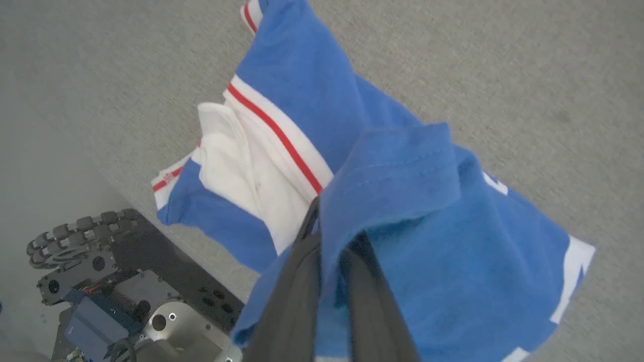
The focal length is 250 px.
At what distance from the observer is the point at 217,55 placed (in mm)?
176

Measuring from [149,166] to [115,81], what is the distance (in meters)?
0.072

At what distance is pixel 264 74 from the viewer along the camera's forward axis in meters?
0.154

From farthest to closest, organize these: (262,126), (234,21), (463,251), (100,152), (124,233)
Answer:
1. (124,233)
2. (100,152)
3. (234,21)
4. (262,126)
5. (463,251)

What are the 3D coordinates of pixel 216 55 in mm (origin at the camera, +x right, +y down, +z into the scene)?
(-75, -89, 176)

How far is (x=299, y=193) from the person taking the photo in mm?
149

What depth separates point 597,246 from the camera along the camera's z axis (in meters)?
0.147

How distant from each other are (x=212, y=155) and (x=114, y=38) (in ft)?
0.450

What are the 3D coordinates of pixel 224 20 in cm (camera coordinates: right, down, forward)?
(-7.0, -11.4, 17.5)

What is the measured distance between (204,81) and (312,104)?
0.087m

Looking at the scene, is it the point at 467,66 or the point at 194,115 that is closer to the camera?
the point at 467,66

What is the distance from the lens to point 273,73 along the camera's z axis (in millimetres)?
153

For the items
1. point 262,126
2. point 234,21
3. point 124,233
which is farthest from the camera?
point 124,233

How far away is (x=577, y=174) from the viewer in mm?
149

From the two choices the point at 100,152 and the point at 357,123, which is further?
the point at 100,152

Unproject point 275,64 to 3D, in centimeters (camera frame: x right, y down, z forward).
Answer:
(-2.9, -7.2, 15.4)

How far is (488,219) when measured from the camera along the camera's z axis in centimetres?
12.9

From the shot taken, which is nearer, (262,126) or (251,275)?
(262,126)

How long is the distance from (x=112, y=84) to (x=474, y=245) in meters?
0.274

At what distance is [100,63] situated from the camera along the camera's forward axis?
0.191 metres

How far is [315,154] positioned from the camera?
14.9 centimetres

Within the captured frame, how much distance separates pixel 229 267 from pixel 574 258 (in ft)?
0.759

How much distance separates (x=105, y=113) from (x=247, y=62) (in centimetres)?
13.3
